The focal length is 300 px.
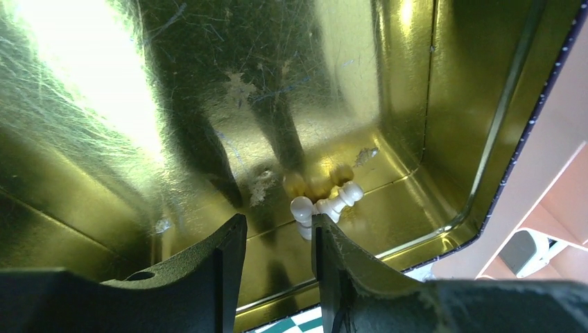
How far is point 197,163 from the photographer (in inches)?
4.88

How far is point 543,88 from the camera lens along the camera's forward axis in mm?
74

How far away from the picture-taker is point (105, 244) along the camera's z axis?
142mm

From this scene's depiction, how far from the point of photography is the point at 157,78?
0.310 ft

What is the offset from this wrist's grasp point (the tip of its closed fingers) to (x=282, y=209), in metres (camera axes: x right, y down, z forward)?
(-0.001, -0.003, 0.014)

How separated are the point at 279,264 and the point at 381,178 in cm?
7.2

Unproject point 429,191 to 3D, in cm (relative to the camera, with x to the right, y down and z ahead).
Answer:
(6.8, 1.1, 15.4)

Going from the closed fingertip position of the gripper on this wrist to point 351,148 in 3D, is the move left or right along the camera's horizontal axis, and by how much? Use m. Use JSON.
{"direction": "right", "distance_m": 0.033}

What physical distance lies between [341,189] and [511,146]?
81mm

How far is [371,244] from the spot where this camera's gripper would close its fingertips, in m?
0.047

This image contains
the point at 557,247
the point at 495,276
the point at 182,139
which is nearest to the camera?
the point at 182,139

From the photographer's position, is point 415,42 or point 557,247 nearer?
point 415,42

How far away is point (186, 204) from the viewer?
13.9 cm

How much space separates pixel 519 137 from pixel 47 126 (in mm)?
147

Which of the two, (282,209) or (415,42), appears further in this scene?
(282,209)

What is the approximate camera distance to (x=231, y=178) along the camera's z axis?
0.136 meters

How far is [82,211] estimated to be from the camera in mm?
124

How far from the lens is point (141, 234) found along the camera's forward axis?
5.72 inches

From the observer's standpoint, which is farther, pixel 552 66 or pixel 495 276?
pixel 495 276

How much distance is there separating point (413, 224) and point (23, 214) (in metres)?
0.168

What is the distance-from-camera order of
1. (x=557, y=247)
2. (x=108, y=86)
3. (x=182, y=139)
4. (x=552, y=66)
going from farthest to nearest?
(x=557, y=247), (x=182, y=139), (x=108, y=86), (x=552, y=66)

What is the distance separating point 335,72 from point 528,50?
2.30 inches

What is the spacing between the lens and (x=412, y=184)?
164 millimetres

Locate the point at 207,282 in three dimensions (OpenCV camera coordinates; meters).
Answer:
(-0.025, 0.031, 0.080)

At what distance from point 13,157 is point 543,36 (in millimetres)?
159

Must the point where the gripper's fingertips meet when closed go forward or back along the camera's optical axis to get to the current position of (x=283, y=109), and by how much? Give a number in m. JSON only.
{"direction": "back", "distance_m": 0.031}

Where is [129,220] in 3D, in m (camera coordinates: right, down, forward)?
(-0.078, 0.024, 0.137)
